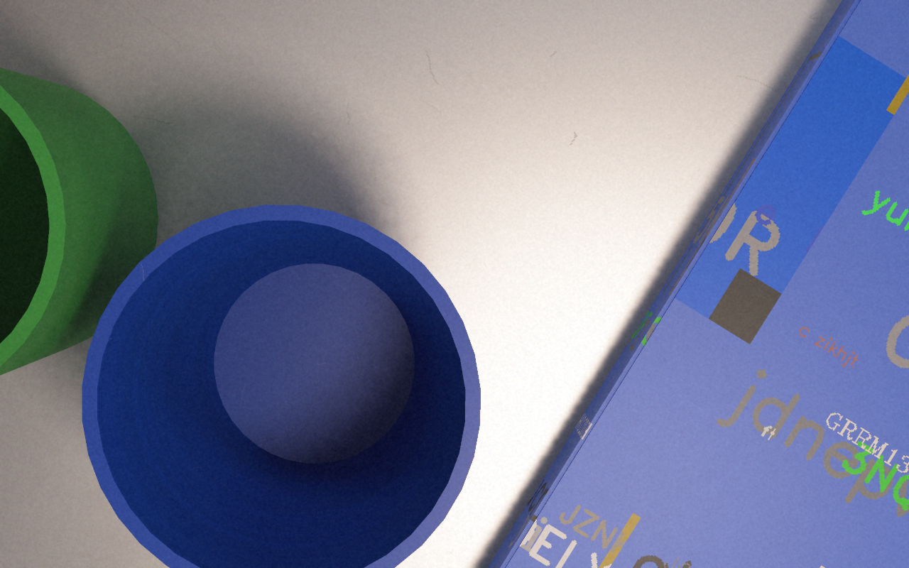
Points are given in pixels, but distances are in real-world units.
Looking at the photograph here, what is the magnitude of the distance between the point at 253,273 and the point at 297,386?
3.2 centimetres

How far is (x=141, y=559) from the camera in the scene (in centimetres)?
43.1

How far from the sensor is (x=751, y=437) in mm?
409

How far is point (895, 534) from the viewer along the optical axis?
16.17 inches

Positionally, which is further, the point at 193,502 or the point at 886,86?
the point at 886,86

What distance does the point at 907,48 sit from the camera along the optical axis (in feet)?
1.33

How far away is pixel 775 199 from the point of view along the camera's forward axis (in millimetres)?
407

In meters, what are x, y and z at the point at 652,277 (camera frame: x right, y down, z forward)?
(0.048, -0.001, 0.428)

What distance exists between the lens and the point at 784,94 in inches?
16.68

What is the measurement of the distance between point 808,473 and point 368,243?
13.0cm

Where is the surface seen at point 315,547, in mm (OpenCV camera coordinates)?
(-29, 55, 366)

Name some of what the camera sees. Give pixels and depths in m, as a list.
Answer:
- cup [281,395]: 0.425 m

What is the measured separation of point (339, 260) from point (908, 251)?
13.2 cm

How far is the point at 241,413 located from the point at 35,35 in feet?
0.34

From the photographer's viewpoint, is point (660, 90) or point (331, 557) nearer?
point (331, 557)

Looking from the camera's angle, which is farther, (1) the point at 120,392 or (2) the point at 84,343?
(2) the point at 84,343

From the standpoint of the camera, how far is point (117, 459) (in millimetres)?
349

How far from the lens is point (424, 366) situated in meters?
0.41
